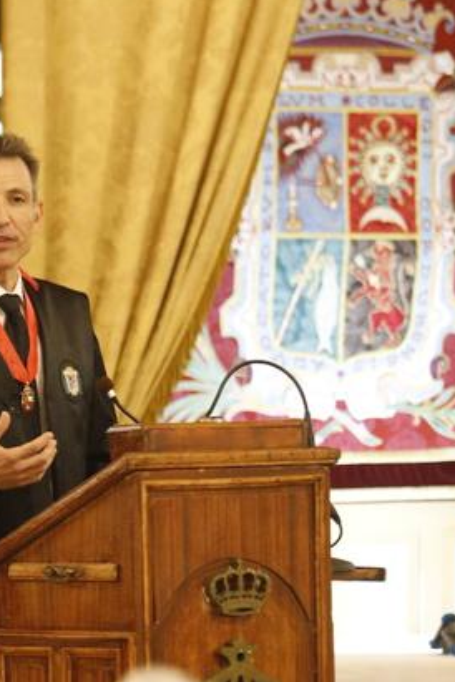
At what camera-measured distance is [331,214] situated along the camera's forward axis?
506 inches

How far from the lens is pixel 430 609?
42.2 feet

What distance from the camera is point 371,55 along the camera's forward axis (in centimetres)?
1281

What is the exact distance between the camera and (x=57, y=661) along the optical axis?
24.5 ft

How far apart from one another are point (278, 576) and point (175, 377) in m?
3.64

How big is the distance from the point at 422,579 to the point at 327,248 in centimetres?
111

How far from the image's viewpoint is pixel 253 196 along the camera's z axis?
41.7ft

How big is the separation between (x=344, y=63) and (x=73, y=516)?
552 centimetres

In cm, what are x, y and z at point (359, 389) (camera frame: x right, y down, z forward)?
(43, 16, 1287)

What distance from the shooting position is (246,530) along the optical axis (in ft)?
24.4

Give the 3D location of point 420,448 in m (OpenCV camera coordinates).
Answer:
(0.62, 0.35, 12.86)

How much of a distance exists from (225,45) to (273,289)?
1.95 meters

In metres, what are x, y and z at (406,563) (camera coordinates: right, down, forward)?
(0.58, 0.72, 12.88)

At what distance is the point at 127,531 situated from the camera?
7365 millimetres

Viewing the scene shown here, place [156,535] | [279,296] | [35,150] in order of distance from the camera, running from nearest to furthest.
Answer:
[156,535] → [35,150] → [279,296]

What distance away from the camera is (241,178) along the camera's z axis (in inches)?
435

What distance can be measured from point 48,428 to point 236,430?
0.90 m

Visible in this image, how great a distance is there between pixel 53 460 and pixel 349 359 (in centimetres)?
477

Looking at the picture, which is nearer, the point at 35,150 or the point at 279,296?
the point at 35,150

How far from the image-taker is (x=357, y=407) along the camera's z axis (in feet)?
42.1

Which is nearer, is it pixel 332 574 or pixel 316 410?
pixel 332 574

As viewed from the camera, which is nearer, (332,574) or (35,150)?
(332,574)

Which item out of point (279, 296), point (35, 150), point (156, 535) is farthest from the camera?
point (279, 296)
